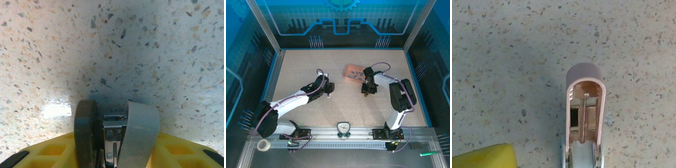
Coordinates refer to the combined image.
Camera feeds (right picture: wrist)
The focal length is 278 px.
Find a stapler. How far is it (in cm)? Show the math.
Position in the image: (584, 151)
Edge pixels: (564, 146), (600, 147)
Size in pixels = √((600 - 564)² + (147 - 146)²) = 36 px
Actual size ≈ 2.3 cm
Distance from the camera = focal length × actual size / size in pixels = 278 × 2.3 / 36 = 17.8 cm
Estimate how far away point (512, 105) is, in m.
0.204
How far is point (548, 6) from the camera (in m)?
0.234
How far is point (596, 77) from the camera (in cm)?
15.3
